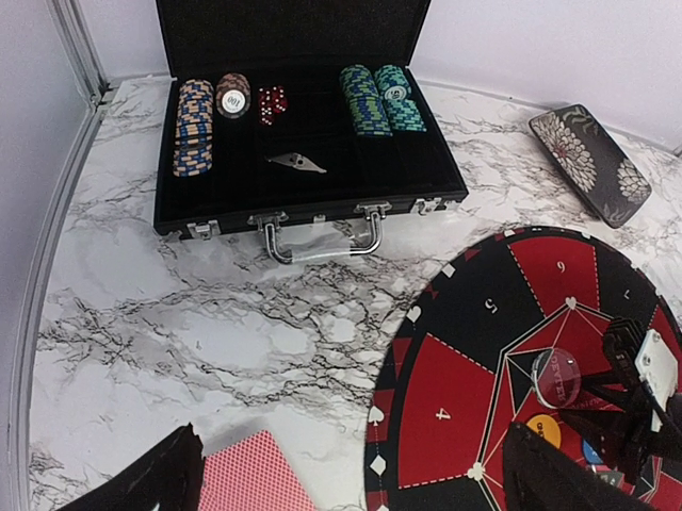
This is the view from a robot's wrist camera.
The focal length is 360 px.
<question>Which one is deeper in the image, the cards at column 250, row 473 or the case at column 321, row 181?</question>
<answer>The case lies farther out.</answer>
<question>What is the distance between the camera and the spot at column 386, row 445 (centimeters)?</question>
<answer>Approximately 26.2 cm.</answer>
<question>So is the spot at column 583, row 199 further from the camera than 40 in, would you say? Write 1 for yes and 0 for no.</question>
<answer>0</answer>
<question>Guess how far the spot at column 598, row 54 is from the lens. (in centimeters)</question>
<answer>Depth: 40.3 cm.</answer>
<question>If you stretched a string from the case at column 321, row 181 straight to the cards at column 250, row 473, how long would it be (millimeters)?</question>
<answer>About 270 mm, straight-line.</answer>
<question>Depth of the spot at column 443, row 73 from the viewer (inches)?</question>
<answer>The spot at column 443, row 73 sits about 18.3 in away.</answer>
